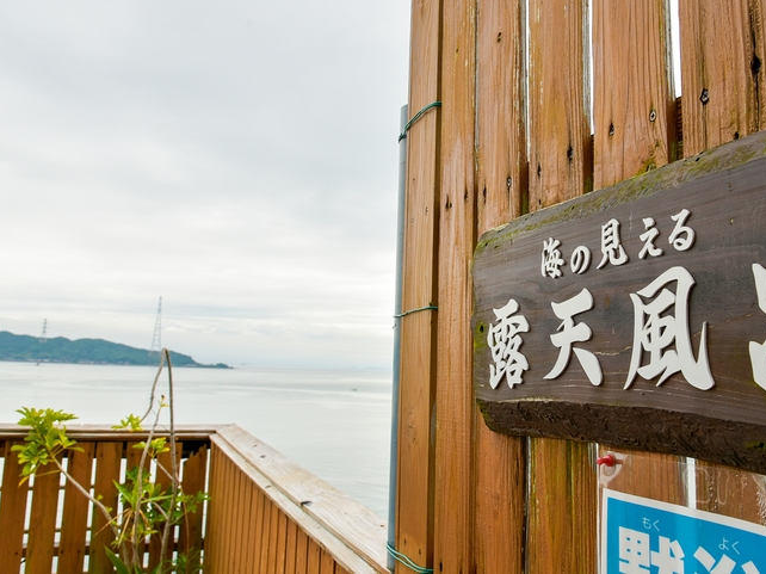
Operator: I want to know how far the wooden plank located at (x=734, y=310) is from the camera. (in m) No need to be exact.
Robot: 0.56 m
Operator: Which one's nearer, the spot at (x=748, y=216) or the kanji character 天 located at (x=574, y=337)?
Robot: the spot at (x=748, y=216)
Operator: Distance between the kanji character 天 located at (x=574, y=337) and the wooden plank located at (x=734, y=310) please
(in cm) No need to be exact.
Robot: 21 cm
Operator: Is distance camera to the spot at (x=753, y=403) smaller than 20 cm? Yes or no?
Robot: no
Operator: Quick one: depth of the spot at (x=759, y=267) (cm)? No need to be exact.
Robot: 54 cm
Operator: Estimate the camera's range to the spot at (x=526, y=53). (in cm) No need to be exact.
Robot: 95 cm
